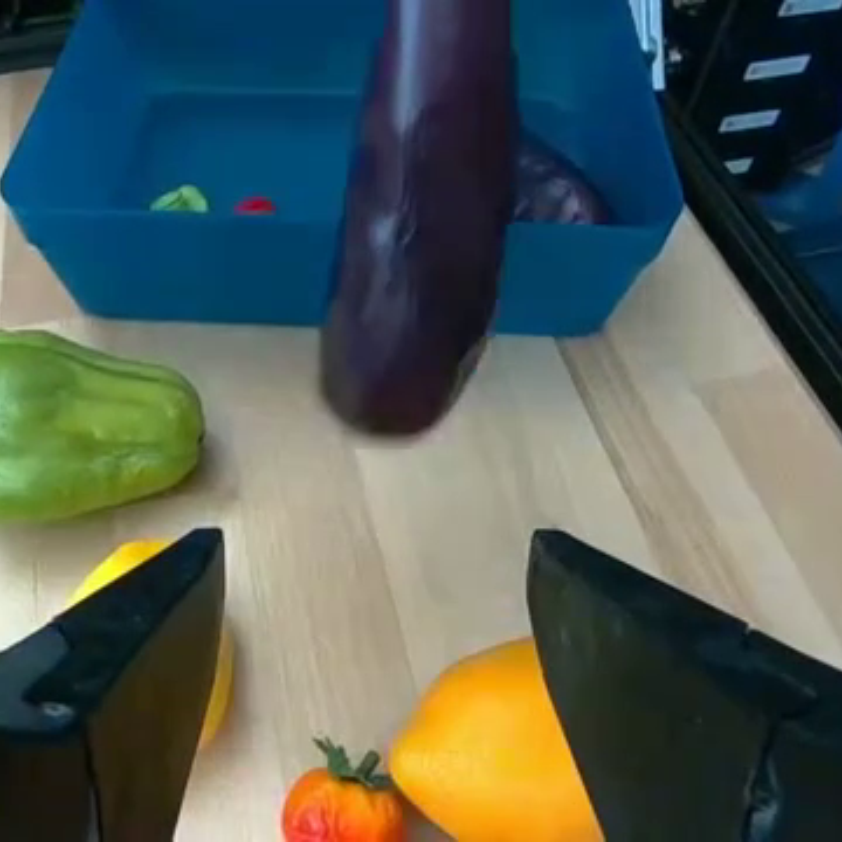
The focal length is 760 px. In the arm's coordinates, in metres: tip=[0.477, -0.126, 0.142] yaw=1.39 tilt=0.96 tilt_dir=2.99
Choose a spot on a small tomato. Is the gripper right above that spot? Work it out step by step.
Small tomato: at (344, 803)
Where the gripper would land: (374, 767)
Error right in the image ≈ -0.009 m
Error up in the image ≈ -0.014 m
Image right, in the arm's axes = (cos(yaw), sin(yaw)) = (cos(1.39), sin(1.39)) = (0.180, 0.984)
Image up, in the arm's axes = (-sin(yaw), cos(yaw)) = (-0.984, 0.180)
Move = error right * image right + error up * image up = -0.009 * (0.180, 0.984) + (-0.014) * (-0.984, 0.180) = (0.012, -0.011) m
Goal = tip + move = (0.477, -0.126) + (0.012, -0.011) = (0.489, -0.137) m
Distance to move = sqrt(0.012^2 + (-0.011)^2) = 0.016 m
Lined up (within 0.02 m)? 0.016 < 0.02, so yes
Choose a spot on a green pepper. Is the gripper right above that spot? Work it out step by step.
Green pepper: at (47, 422)
Where the gripper would land: (374, 767)
Error right in the image ≈ -0.102 m
Error up in the image ≈ 0.096 m
Image right, in the arm's axes = (cos(yaw), sin(yaw)) = (cos(1.39), sin(1.39)) = (0.180, 0.984)
Image up, in the arm's axes = (-sin(yaw), cos(yaw)) = (-0.984, 0.180)
Move = error right * image right + error up * image up = -0.102 * (0.180, 0.984) + 0.096 * (-0.984, 0.180) = (-0.113, -0.083) m
Goal = tip + move = (0.477, -0.126) + (-0.113, -0.083) = (0.364, -0.209) m
Distance to move = sqrt((-0.113)^2 + (-0.083)^2) = 0.140 m
Lined up (within 0.02 m)? 0.140 >= 0.02, so no
